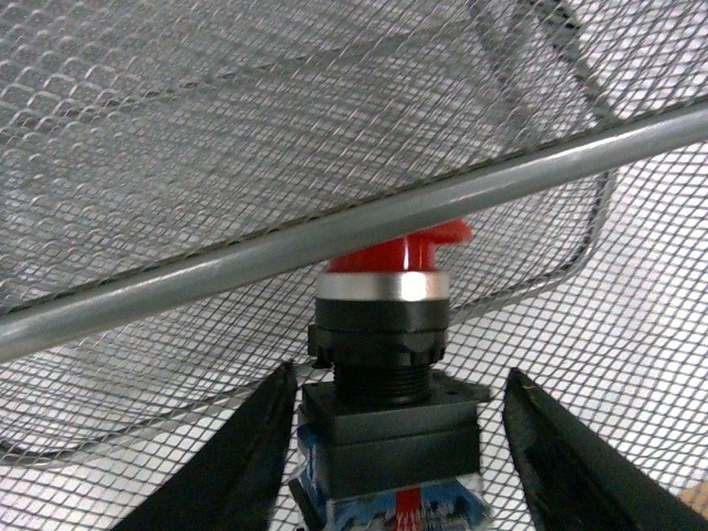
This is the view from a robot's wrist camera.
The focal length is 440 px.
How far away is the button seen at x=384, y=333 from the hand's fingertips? Around 1.6 cm, I'd say.
